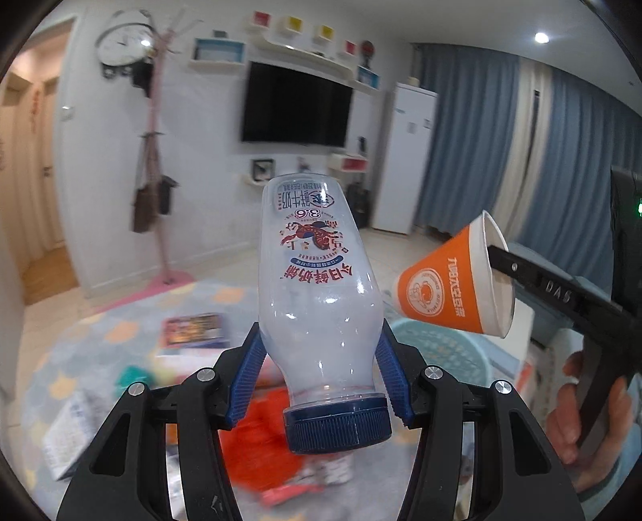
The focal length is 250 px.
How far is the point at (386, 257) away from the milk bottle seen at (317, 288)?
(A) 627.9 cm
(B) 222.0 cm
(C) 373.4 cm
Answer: (B)
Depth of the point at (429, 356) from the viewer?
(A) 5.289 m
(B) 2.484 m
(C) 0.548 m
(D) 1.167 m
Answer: (C)
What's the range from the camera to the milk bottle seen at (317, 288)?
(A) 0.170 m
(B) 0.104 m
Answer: (B)
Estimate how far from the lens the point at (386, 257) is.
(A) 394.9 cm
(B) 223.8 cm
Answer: (B)
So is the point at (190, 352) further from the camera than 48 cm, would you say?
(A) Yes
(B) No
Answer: (B)
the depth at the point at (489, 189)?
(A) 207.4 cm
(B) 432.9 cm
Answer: (A)
